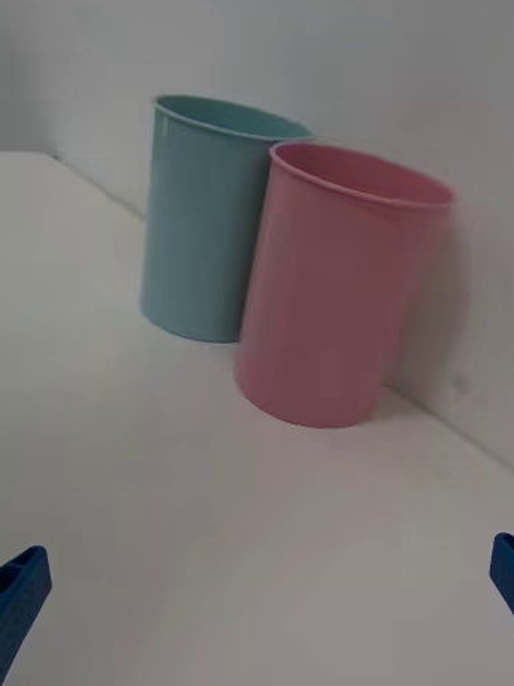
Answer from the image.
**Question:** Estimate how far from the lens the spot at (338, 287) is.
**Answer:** 19.5 in.

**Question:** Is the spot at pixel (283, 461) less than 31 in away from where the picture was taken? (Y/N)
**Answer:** Y.

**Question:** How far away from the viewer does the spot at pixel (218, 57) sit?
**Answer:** 29.1 in.

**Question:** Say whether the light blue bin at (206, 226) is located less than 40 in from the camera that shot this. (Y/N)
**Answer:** Y.

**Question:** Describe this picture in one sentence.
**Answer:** A pink bin and a light blue-green bin stand side by side on a white surface against a pale wall, with blue gripper tips showing at the lower edges.

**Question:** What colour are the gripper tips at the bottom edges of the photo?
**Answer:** Dark blue

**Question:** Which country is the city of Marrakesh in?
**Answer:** Morocco

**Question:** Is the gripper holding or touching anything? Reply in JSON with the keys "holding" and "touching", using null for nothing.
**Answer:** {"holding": null, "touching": null}

